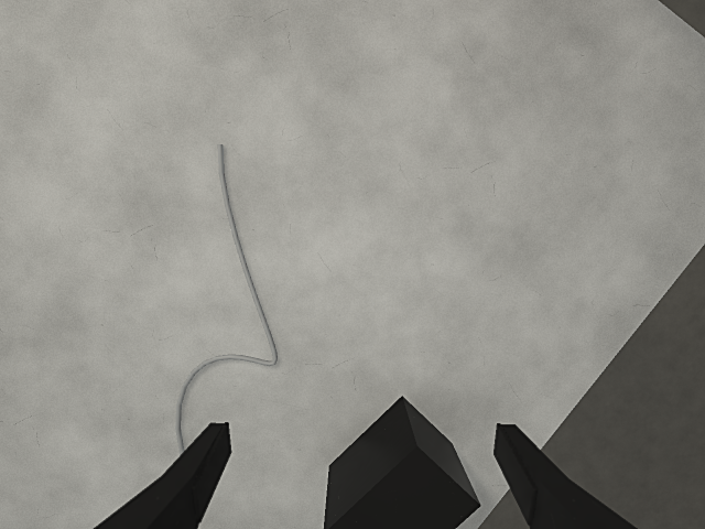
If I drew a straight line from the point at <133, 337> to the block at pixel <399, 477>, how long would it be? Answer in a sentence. The straight-line distance between the point at <133, 337> and the block at pixel <399, 477> is 186 mm.
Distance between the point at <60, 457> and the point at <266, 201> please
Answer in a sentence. The vector from the point at <60, 457> to the point at <266, 201> has a length of 226 mm.
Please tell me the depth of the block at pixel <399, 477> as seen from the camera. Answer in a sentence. The block at pixel <399, 477> has a depth from the camera of 190 mm.
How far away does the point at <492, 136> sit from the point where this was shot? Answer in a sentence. Looking through the camera, the point at <492, 136> is about 223 mm away.
